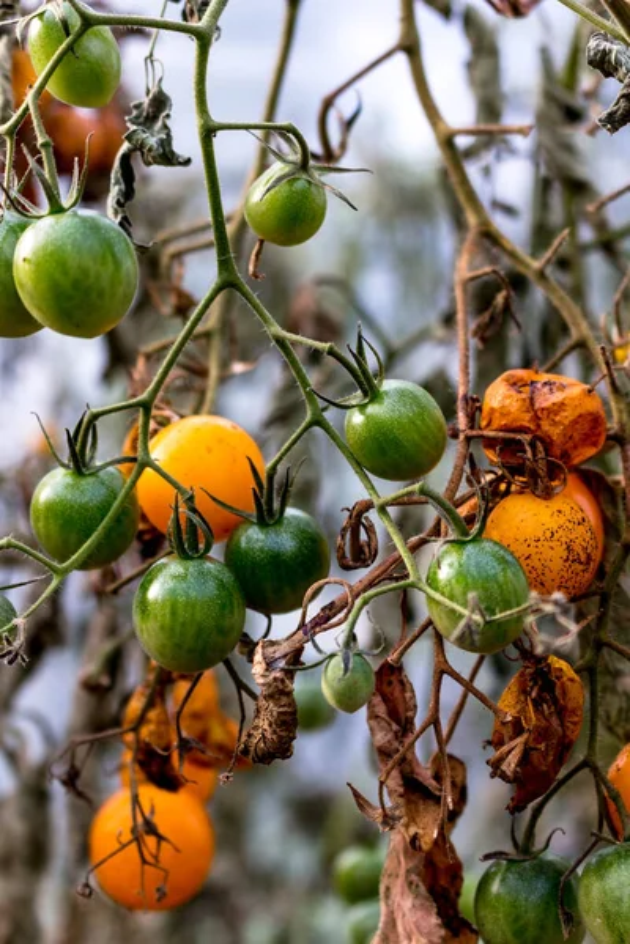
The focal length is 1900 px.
> Hey, how wide's the green tomato located at (76, 272)?
2.7 centimeters.
> Give me the width of the yellow-orange tomato located at (202, 471), please.
3.1 centimeters.
> what depth is the orange tomato located at (159, 855) at
51.1 centimeters.
> will need to grip the orange tomato located at (159, 855), how wide is it
3.4 centimeters.
> I'd like the distance from the camera to the green tomato located at (76, 272).
39.0 centimeters.
